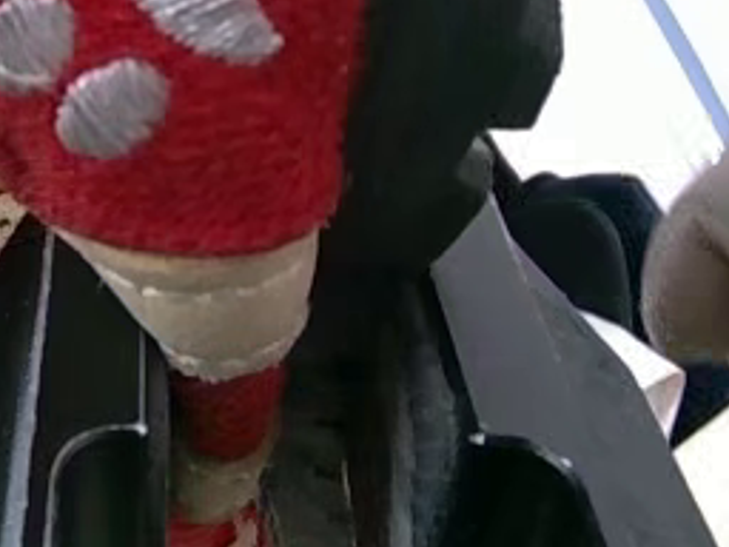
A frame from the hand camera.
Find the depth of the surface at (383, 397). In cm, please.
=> around 7.5 cm
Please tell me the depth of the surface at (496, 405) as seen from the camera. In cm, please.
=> around 6.7 cm
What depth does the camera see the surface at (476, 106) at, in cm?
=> around 6.2 cm
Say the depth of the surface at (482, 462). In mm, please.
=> around 65 mm
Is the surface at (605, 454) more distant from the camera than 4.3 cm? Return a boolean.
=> true
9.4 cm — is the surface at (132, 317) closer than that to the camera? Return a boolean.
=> true
